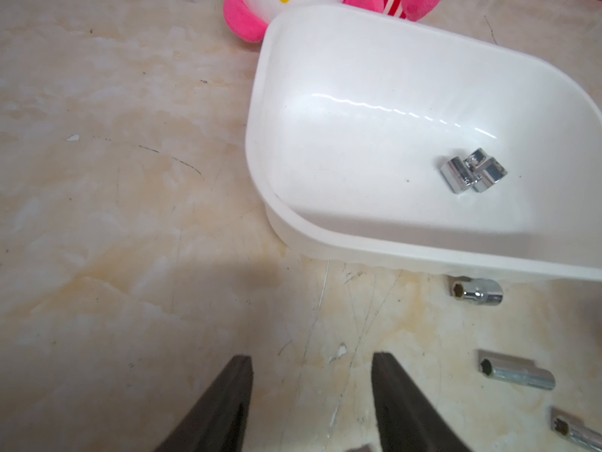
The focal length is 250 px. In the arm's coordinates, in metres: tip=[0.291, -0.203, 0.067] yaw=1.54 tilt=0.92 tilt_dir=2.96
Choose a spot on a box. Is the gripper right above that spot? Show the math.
Box: pixel (336, 117)
Going straight down, the gripper lands at: (290, 360)
Gap right in the image ≈ 0.033 m
Gap up in the image ≈ 0.176 m
Image right, in the arm's axes = (cos(yaw), sin(yaw)) = (cos(1.54), sin(1.54)) = (0.031, 1.000)
Image up, in the arm's axes = (-sin(yaw), cos(yaw)) = (-1.000, 0.031)
Move = gap right · image right + gap up · image up = 0.033 · (0.031, 1.000) + 0.176 · (-1.000, 0.031) = (-0.175, 0.038) m
Goal = tip + move = (0.291, -0.203) + (-0.175, 0.038) = (0.116, -0.165) m
Distance to move = √((-0.175)² + 0.038²) = 0.179 m
Lined up (within 0.02 m)? 0.179 ≥ 0.02, so no
